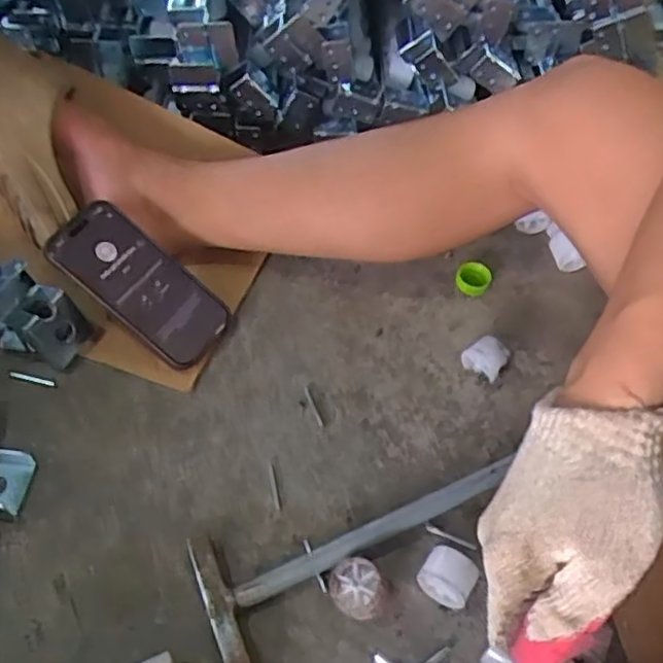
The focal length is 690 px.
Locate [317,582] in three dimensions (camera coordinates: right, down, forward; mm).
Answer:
(-9, 170, 467)

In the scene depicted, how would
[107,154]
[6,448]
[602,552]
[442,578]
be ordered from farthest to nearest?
[107,154] → [6,448] → [442,578] → [602,552]

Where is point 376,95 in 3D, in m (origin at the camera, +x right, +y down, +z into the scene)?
(0.044, -0.232, 0.675)

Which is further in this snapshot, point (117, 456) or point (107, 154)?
point (107, 154)

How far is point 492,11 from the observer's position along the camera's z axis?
0.601 metres

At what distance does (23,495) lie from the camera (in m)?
0.497

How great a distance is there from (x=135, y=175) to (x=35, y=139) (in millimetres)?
83

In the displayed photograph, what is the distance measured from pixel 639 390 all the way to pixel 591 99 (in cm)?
29.3

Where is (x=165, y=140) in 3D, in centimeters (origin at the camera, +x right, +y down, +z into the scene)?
(-15.4, -17.6, 63.5)

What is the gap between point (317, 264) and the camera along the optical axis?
0.635 metres

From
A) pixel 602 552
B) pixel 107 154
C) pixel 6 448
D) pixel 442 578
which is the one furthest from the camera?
pixel 107 154

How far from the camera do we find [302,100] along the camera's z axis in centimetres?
67.8

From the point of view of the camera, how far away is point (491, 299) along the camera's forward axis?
2.054ft

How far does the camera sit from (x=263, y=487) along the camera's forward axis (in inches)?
19.94

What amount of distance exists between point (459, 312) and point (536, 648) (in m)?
0.342

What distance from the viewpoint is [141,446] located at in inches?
20.71

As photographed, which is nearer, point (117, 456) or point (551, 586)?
point (551, 586)

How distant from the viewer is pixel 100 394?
0.552 meters

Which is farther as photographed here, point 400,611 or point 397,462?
point 397,462

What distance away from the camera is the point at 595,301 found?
0.623 m

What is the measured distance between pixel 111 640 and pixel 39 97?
42.6 centimetres

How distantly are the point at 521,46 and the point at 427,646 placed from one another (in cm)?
56.8

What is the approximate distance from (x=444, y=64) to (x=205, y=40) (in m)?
0.226
